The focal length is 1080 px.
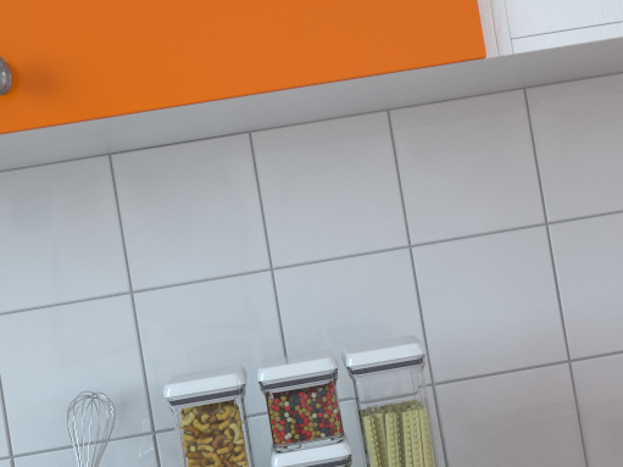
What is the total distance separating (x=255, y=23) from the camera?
1.07m

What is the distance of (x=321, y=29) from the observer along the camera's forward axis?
1077 millimetres

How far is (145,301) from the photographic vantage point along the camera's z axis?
4.68ft

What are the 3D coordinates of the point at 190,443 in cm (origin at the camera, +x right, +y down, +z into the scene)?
(-14, 24, 122)

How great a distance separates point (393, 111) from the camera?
4.72ft

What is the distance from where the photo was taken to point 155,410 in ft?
4.68

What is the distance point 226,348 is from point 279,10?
52 cm

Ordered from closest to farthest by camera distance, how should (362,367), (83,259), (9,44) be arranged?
(9,44), (362,367), (83,259)

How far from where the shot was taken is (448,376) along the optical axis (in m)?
1.44

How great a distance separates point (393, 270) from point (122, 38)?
1.74ft

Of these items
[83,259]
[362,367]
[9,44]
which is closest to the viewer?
[9,44]

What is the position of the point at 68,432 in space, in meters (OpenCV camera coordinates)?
(-0.31, 0.25, 1.37)

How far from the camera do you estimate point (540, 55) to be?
1.14 metres

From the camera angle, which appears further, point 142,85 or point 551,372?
point 551,372

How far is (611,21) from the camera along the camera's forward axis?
1.10 metres

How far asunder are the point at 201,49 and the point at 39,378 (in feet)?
1.86

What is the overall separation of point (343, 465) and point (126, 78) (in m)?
0.49

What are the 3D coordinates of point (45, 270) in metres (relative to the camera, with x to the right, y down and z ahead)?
(-0.35, 0.05, 1.42)

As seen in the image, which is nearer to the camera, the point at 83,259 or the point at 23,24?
the point at 23,24

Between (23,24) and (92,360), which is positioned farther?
(92,360)

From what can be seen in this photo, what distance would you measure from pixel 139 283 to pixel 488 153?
50cm

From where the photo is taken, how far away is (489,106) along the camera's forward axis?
4.74 ft

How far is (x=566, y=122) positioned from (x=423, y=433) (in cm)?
49
